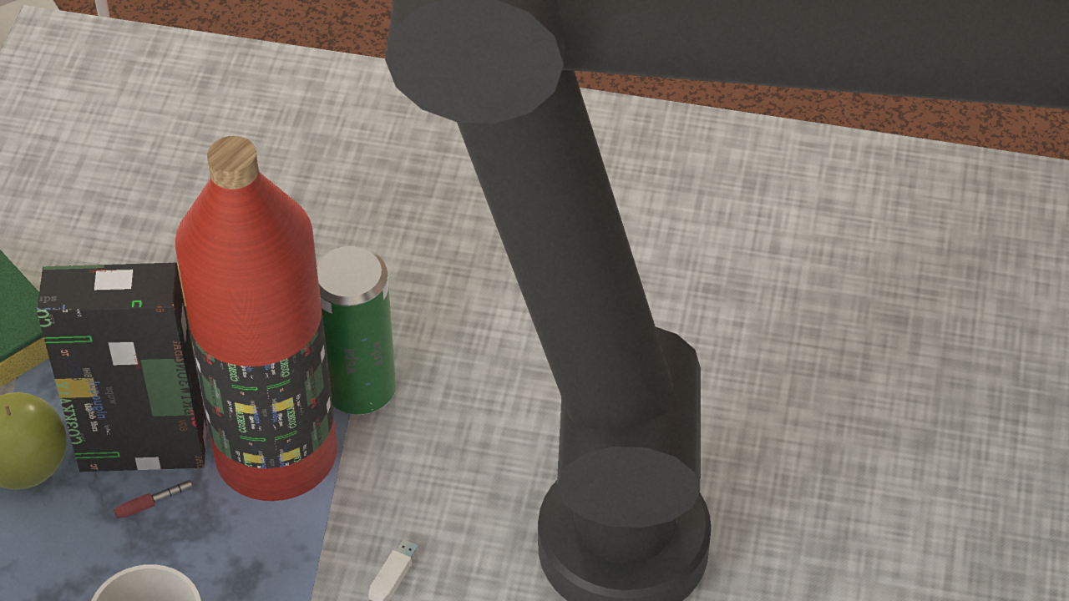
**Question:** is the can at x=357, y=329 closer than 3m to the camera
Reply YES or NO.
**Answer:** YES.

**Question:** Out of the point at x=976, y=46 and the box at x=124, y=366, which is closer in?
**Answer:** The point at x=976, y=46.

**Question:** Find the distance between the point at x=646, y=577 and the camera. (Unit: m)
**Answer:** 1.52m.

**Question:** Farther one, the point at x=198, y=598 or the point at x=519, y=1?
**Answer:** The point at x=198, y=598.

